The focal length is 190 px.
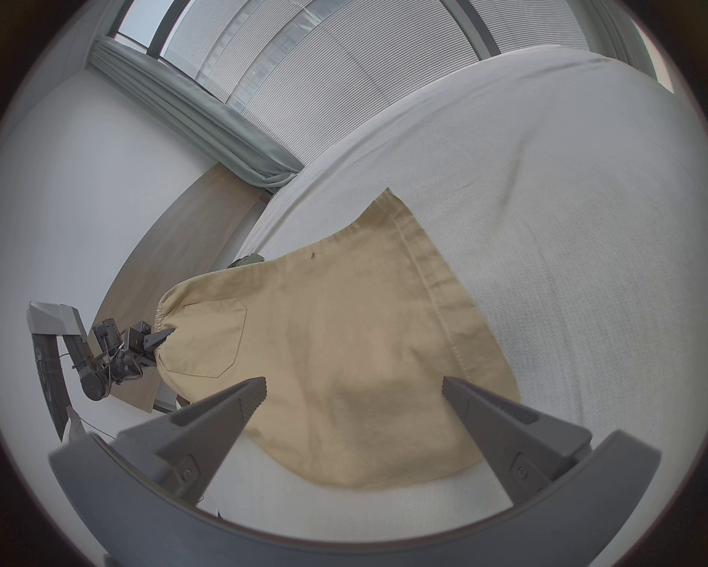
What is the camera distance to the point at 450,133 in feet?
0.753

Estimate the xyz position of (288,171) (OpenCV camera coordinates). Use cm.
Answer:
(-43.2, -75.3, 112.6)

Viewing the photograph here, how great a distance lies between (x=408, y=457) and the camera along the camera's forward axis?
0.081 meters

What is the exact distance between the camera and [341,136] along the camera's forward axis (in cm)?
100.0

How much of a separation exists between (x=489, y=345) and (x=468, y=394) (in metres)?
0.039

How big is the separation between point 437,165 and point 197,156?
59.80 inches

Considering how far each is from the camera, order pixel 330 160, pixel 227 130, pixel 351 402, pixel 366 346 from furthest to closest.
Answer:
1. pixel 227 130
2. pixel 330 160
3. pixel 366 346
4. pixel 351 402

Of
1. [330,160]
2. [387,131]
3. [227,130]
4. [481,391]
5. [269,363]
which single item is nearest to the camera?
[481,391]

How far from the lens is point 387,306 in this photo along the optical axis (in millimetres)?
154

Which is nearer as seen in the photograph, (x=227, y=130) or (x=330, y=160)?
(x=330, y=160)

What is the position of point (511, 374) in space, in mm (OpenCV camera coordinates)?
(82, 47, 76)

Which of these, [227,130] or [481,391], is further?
[227,130]

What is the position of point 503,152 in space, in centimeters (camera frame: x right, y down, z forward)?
(16.0, -14.0, 14.5)

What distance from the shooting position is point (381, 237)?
0.655 feet

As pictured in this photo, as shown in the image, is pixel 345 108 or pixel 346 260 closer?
pixel 346 260

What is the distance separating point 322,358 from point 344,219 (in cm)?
21.0

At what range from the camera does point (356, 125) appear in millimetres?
936

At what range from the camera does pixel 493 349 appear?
8.9 cm

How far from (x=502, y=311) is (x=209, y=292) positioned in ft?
1.197

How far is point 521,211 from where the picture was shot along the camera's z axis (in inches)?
4.37

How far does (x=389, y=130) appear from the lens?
1.372 feet

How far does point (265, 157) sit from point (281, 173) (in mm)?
150

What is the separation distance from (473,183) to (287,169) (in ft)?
4.224
